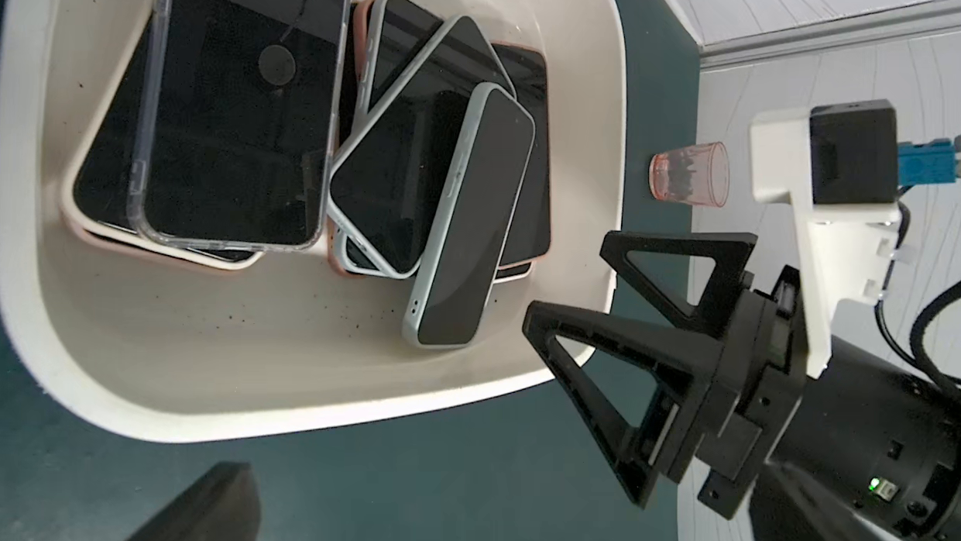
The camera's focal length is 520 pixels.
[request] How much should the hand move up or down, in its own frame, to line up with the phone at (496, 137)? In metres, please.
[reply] down 0.030 m
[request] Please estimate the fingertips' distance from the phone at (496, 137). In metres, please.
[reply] about 0.259 m
